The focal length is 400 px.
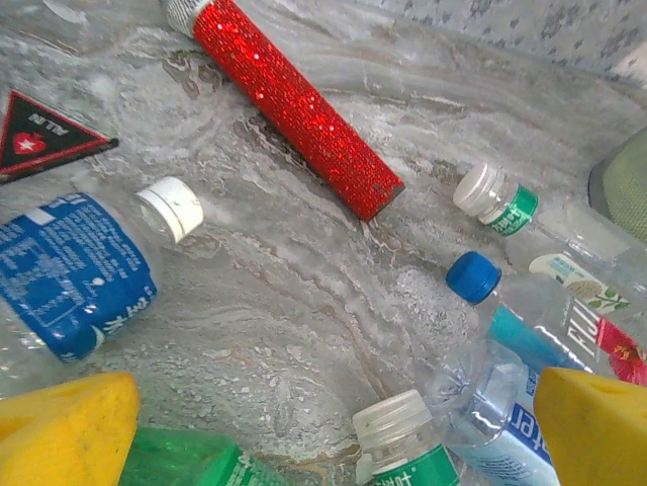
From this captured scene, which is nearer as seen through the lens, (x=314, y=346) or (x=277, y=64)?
(x=314, y=346)

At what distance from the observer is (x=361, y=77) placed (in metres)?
0.36

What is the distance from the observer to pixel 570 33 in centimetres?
51.8

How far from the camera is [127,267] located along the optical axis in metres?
0.16

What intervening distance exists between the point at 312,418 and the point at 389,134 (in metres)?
0.23

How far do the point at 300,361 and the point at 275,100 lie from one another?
0.17 metres

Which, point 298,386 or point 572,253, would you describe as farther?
point 572,253

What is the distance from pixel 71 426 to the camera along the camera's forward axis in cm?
7.1

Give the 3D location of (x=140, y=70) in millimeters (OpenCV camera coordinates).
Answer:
(-133, -122, 277)

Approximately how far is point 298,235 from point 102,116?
14.6 centimetres

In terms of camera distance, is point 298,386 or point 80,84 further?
point 80,84

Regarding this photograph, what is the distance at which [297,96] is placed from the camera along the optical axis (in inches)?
10.53

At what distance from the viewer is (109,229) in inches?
6.37

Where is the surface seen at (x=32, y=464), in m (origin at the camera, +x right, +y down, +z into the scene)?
(-0.047, 0.035, 0.063)

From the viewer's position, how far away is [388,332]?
258mm

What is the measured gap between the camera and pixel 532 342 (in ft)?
0.80

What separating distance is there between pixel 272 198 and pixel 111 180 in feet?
0.32
